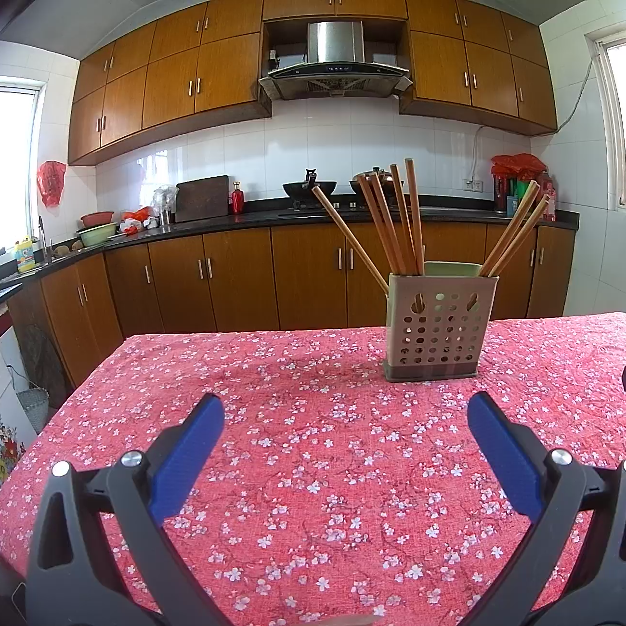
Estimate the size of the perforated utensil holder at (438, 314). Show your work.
Real span ≈ 15.4 cm
Edge pixels: (436, 379), (444, 261)
Span in the image = sqrt((444 - 436)^2 + (379 - 261)^2) = 118 px
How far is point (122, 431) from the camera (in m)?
0.254
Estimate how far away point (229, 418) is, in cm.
30.2
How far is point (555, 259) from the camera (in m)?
1.547
